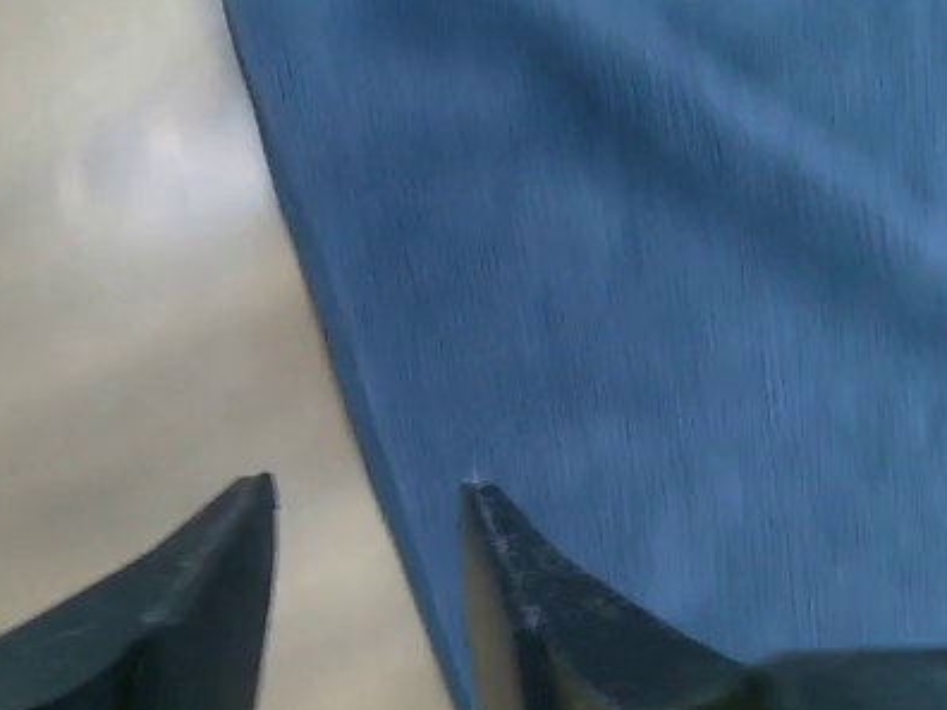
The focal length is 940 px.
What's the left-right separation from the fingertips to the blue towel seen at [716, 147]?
Relative to the jaws, the side-to-side position of the blue towel is 73 millimetres to the right.
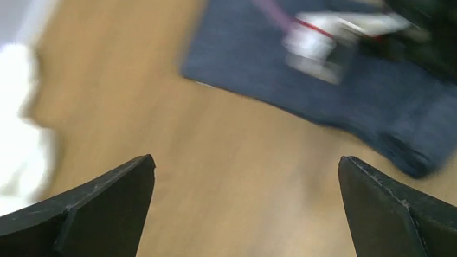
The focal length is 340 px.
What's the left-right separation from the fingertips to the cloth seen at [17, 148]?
Relative to the jaws, the side-to-side position of the cloth seen at [17, 148] is 314 millimetres to the left.
